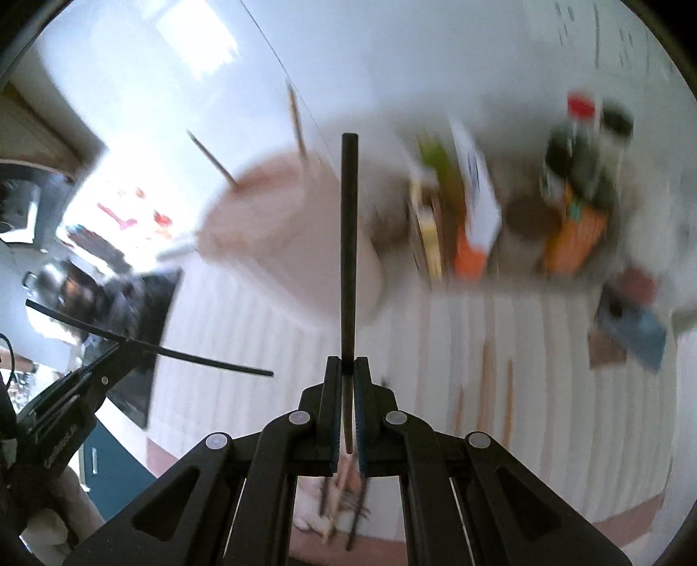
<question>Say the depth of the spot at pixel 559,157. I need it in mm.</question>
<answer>194 millimetres.</answer>
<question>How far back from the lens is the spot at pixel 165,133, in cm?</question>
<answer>30.0 centimetres.</answer>
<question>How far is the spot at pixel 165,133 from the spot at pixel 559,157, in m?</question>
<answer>0.546 metres.</answer>
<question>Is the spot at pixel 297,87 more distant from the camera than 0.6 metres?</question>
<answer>No.</answer>
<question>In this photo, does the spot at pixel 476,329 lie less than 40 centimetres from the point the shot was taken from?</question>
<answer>Yes.</answer>
